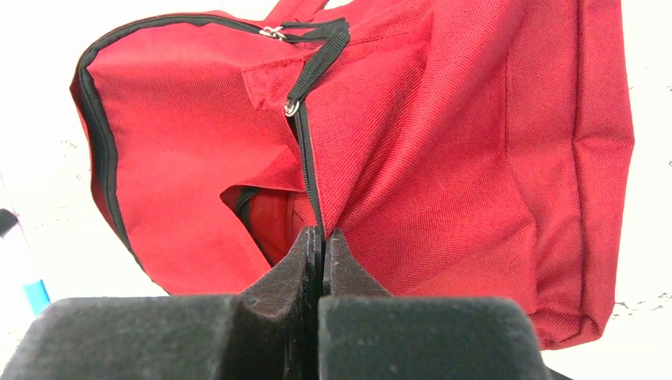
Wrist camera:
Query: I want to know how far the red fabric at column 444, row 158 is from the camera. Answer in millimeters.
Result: 217 mm
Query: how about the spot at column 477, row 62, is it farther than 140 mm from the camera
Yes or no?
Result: Yes
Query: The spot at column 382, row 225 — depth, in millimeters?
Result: 209 mm
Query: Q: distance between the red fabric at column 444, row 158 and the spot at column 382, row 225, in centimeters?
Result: 5.8 cm
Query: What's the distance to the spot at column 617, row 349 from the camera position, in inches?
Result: 10.0 in
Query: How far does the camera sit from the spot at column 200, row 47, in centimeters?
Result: 25.0 cm
